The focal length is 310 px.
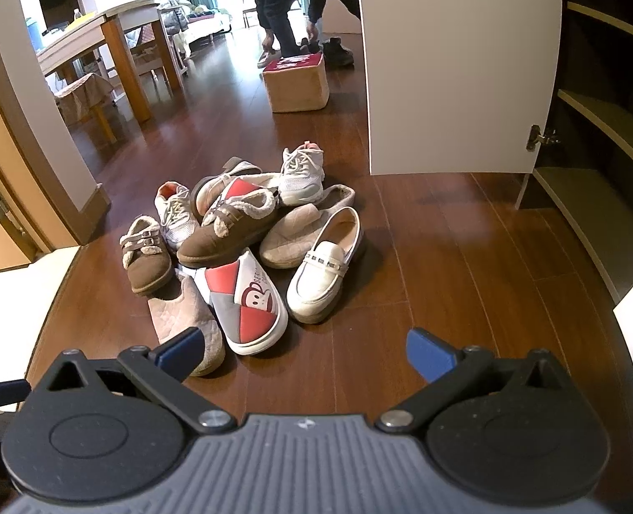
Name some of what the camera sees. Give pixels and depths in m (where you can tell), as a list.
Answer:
- wooden floor [418,277]: 0.572 m
- tan cube stool [296,83]: 1.059 m
- person [279,17]
- white cabinet door [459,77]: 0.435 m
- wooden dining table [105,36]: 1.017 m

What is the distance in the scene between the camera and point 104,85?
1101mm

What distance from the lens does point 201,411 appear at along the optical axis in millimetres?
58

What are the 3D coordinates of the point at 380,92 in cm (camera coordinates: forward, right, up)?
(47.0, 11.1, 28.0)

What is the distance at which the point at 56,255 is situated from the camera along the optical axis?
0.731 meters

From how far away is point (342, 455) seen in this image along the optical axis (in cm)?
4.6

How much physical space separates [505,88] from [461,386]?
1.956 ft

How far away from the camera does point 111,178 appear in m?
1.016

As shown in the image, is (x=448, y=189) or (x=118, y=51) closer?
(x=448, y=189)

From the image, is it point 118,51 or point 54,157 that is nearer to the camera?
point 54,157

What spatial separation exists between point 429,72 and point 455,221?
1.130ft

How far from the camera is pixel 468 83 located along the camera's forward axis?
0.442m

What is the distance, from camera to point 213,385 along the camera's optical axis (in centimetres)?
46.8

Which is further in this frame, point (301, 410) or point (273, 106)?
point (273, 106)

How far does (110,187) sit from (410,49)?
1093 mm

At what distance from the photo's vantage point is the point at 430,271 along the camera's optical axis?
1.898 feet

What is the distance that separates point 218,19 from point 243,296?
4507 millimetres

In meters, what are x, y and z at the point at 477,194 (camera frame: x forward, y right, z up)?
(0.711, 0.415, 0.158)
